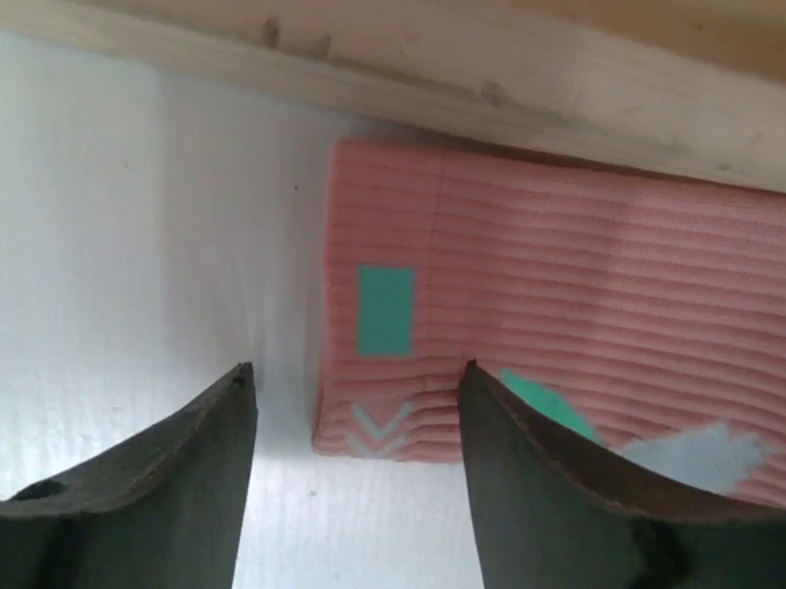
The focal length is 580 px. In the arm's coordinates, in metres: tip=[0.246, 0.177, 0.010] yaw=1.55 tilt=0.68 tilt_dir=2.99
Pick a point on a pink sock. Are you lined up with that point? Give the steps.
Pink sock: pixel (624, 295)
Going straight down, the gripper lands at: (358, 374)
Error right in the picture ≈ 0.059 m
Error up in the picture ≈ 0.023 m
Picture right, in the arm's axes = (cos(yaw), sin(yaw)) = (cos(1.55), sin(1.55)) = (0.021, 1.000)
Picture up, in the arm's axes = (-sin(yaw), cos(yaw)) = (-1.000, 0.021)
Move = error right * picture right + error up * picture up = 0.059 * (0.021, 1.000) + 0.023 * (-1.000, 0.021) = (-0.022, 0.059) m
Goal = tip + move = (0.246, 0.177) + (-0.022, 0.059) = (0.224, 0.236) m
Length of the move = sqrt((-0.022)^2 + 0.059^2) = 0.063 m
Lined up (within 0.02 m)? 0.063 >= 0.02, so no
